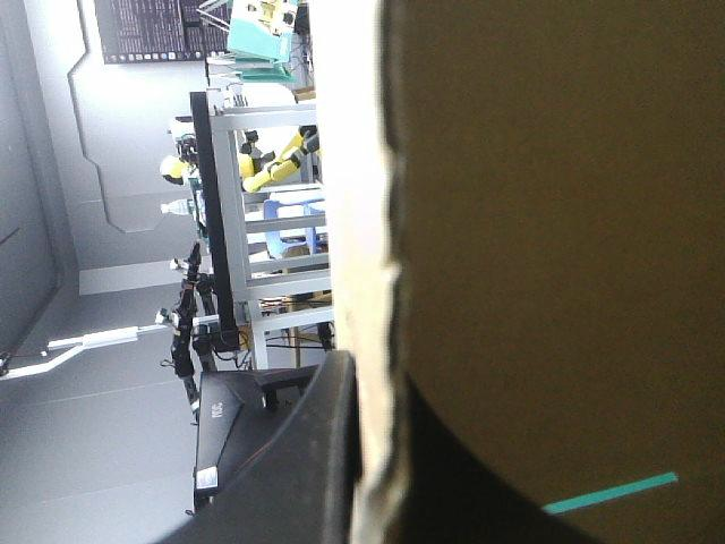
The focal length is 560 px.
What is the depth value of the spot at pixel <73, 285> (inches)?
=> Maybe 225.4 in.
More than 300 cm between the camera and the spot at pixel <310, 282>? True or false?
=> False.
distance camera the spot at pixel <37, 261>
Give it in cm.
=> That's 526.9 cm.
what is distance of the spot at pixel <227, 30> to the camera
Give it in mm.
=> Close to 3148 mm.
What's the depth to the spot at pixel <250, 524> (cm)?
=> 6.1 cm or so.
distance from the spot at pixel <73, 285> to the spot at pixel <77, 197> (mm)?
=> 926 mm
